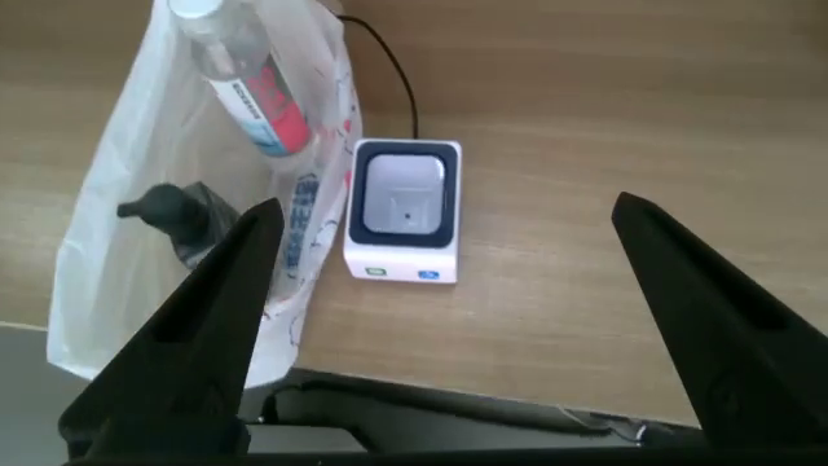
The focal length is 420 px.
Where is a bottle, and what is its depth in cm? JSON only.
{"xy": [220, 23], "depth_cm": 27.2}
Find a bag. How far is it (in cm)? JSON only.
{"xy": [183, 155], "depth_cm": 41.4}
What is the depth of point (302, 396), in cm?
103.7
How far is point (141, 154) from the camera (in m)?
0.304
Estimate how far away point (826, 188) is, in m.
0.401
